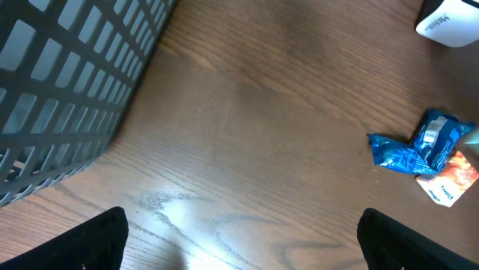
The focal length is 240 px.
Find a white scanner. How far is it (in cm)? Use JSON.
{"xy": [447, 25], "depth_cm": 36.1}
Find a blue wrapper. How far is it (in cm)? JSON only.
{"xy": [397, 156], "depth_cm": 35.2}
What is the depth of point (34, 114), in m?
0.164
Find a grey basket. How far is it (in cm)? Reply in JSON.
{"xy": [77, 43], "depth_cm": 17.6}
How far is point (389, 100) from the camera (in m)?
0.392
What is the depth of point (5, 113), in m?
0.141
